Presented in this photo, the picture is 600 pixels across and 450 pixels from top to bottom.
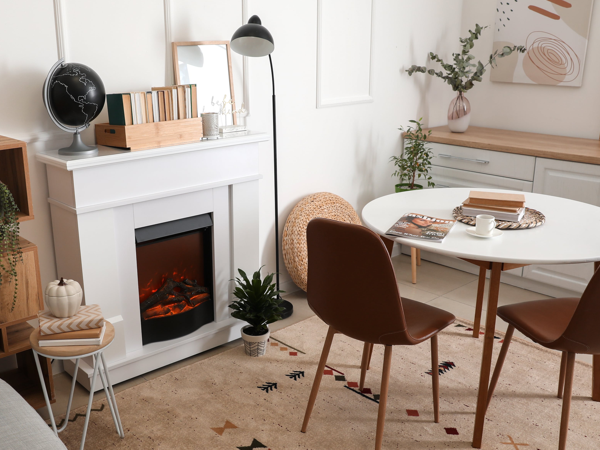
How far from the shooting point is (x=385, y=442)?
8.17ft

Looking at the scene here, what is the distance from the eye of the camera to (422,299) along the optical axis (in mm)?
3907

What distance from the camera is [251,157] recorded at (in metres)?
3.16

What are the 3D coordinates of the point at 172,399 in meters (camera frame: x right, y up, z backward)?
(-0.57, -0.78, -2.71)

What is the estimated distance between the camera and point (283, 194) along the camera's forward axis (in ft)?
12.4

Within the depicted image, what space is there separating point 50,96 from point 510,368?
245 cm

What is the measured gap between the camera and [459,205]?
293 centimetres

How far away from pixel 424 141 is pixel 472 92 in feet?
2.53

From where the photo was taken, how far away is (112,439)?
2400mm

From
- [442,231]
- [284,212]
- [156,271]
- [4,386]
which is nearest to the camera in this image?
[4,386]

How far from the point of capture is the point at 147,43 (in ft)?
9.61

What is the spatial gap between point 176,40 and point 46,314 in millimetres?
1518

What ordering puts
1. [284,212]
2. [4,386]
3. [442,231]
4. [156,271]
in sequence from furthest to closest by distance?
[284,212] → [156,271] → [442,231] → [4,386]

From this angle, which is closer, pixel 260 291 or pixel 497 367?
pixel 497 367

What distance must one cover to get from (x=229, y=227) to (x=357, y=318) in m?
1.10

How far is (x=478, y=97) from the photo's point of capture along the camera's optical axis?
15.8ft

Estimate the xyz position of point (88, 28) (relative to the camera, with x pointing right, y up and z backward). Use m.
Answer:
(-0.94, 0.87, -2.71)

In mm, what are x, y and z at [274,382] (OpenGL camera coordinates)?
(-120, -736, -2894)

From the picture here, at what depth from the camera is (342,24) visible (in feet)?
12.7

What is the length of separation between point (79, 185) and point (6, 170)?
0.98 feet

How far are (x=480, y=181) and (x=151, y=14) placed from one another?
2.38m

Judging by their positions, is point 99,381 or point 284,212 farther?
point 284,212
